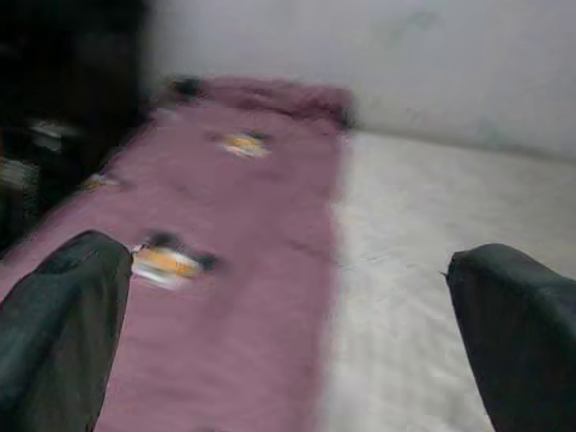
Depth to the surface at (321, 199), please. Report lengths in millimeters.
922 millimeters
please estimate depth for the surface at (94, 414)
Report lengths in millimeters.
80 millimeters
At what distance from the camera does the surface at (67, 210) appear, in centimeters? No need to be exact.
82 centimeters
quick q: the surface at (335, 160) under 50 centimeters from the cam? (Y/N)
N
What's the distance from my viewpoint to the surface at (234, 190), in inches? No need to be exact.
36 inches
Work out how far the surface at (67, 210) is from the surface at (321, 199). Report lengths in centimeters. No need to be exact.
45 centimeters
